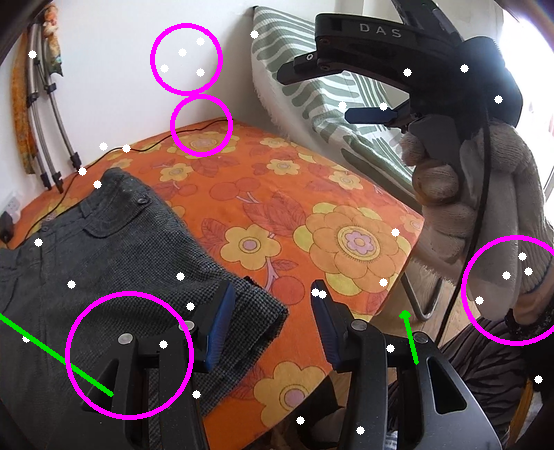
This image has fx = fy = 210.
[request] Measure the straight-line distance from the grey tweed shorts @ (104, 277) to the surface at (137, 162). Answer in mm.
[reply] 313 mm
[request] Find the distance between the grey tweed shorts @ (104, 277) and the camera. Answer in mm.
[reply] 168 mm
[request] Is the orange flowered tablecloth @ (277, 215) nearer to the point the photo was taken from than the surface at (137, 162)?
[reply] Yes
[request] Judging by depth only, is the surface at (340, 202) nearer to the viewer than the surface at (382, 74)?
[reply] No
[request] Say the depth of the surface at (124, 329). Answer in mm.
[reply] 137 mm
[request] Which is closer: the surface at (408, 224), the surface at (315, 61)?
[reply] The surface at (315, 61)
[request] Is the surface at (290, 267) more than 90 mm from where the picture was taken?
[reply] Yes
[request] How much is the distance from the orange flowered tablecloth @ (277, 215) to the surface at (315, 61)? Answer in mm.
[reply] 212 mm
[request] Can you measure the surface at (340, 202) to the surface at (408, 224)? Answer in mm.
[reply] 130 mm
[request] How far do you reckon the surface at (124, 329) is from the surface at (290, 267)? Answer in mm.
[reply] 185 mm
